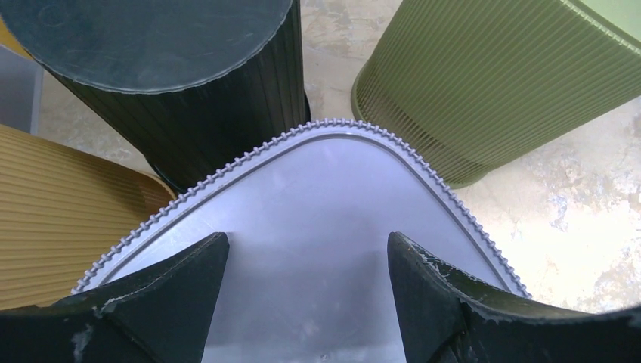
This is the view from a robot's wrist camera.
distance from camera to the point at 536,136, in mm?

The depth is 318 mm.

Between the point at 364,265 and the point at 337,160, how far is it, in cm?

I'd say 5 cm.

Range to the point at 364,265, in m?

0.16 m or so.

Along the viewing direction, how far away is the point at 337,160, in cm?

Approximately 17 cm.

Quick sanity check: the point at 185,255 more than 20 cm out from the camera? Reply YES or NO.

NO

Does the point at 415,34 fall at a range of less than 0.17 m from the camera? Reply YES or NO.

NO

